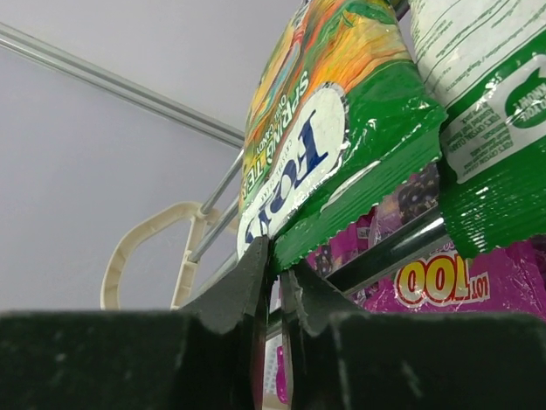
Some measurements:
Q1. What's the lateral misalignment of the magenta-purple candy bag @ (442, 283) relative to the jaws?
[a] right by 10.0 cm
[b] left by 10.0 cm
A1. a

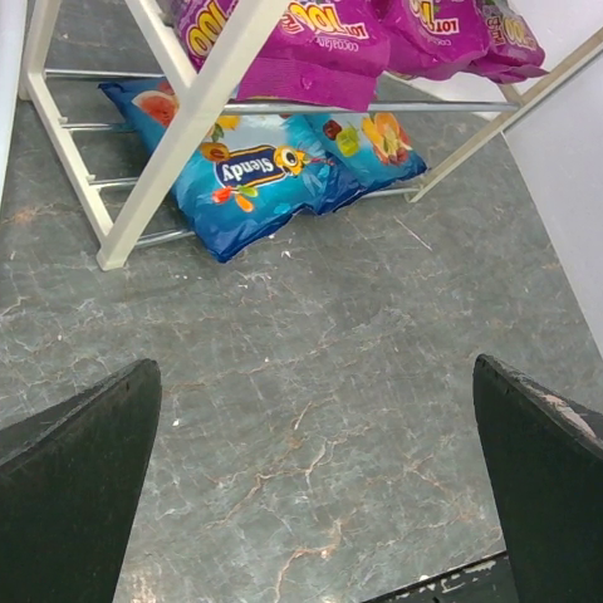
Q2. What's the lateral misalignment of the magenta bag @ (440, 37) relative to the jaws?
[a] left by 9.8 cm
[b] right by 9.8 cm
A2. b

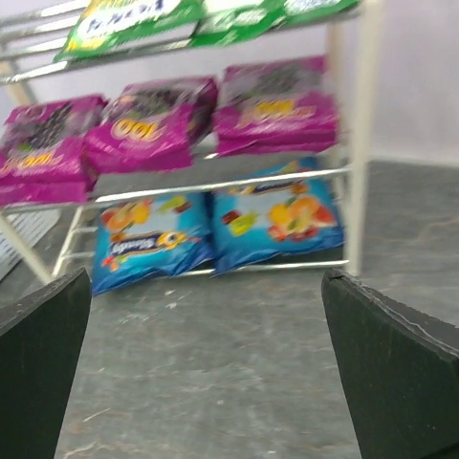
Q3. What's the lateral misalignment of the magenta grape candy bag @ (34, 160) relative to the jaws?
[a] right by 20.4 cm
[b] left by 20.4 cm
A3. b

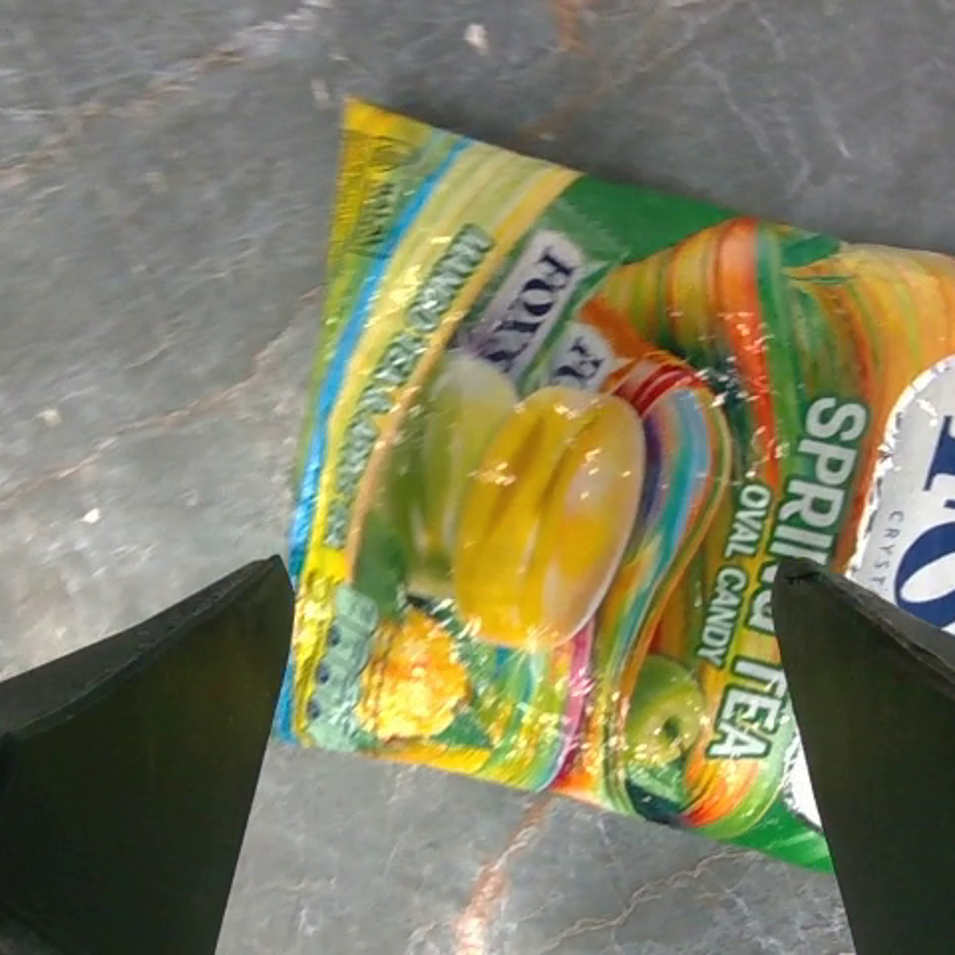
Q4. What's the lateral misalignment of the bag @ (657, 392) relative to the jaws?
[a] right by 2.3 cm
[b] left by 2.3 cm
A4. a

